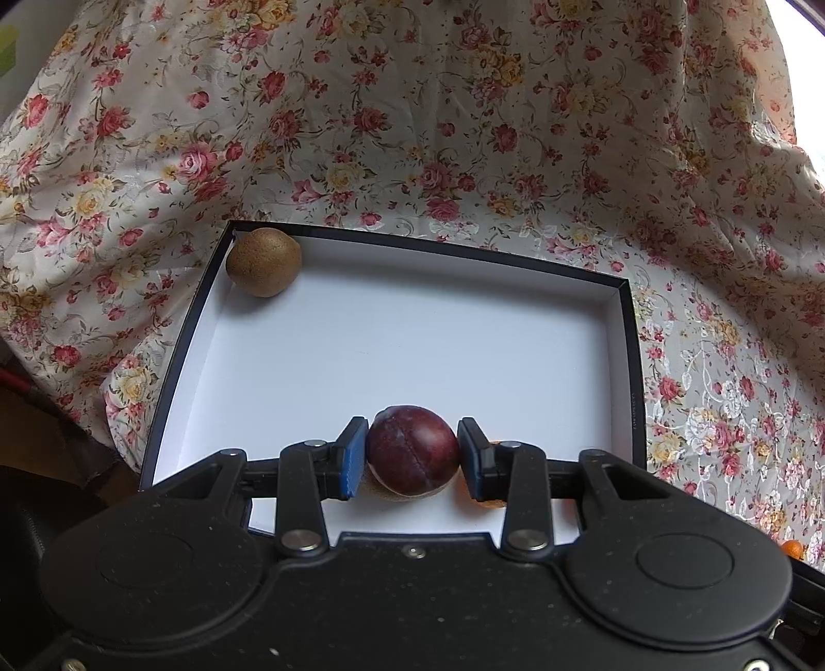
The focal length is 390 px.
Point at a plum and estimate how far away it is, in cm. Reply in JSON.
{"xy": [413, 457], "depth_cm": 12.8}
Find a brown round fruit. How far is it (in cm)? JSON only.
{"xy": [264, 261], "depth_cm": 24.8}
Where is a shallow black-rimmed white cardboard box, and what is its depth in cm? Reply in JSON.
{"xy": [522, 346], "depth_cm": 28.4}
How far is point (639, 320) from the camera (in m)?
0.306
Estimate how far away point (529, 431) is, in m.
0.258
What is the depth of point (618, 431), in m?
0.251
